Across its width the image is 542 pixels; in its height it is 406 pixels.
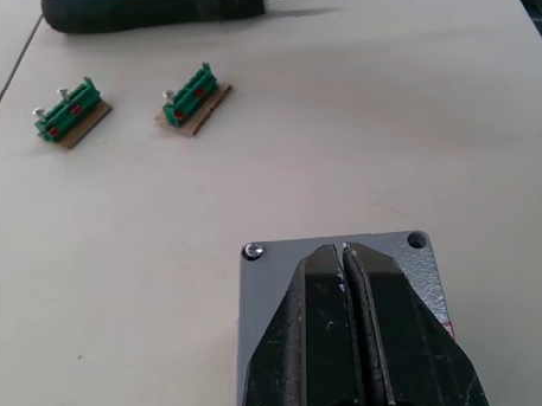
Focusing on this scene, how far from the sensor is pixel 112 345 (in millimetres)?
216

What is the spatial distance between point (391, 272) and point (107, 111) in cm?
28.2

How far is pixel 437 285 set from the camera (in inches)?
6.02

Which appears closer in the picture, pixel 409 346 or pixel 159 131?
pixel 409 346

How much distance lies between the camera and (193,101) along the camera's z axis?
30.0cm

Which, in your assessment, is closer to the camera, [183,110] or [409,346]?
[409,346]

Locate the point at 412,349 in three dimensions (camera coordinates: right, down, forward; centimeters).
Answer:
(1.9, 2.0, 6.2)

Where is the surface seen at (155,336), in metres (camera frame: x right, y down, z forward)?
(-0.053, 0.062, 0.216)

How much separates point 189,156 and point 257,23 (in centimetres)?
13.8

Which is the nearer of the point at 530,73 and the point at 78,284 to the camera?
the point at 78,284

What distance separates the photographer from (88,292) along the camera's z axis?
235 millimetres

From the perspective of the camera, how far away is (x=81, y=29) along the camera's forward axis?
36.7 centimetres

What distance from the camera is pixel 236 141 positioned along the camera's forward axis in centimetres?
29.0

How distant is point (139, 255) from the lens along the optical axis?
246 millimetres

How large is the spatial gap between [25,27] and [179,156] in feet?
0.704

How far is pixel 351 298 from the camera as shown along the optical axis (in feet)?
0.240

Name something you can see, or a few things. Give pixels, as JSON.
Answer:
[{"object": "lid", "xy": [390, 249]}]

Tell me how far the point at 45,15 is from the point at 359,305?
380 mm
